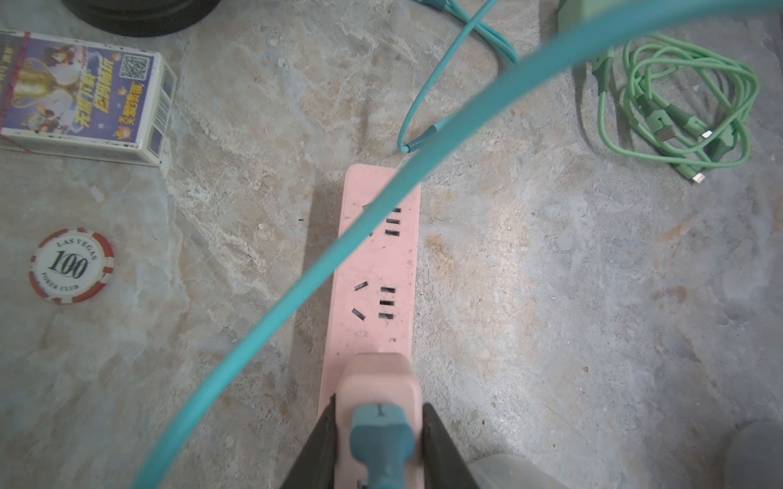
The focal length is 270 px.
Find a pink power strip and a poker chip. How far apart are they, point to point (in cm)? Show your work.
Pink power strip: pixel (373, 284), depth ≈ 13.7 cm
Poker chip: pixel (71, 265), depth ≈ 15.0 cm
Gap across the image ≈ 16.6 cm
Depth gap = 15.0 − 13.7 = 1.3 cm
Total distance = √(gap across the image² + depth gap²) = √(16.6² + 1.3²) = 16.7 cm
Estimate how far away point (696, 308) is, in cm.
19.4
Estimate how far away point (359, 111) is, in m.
0.19
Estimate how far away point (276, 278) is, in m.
0.16
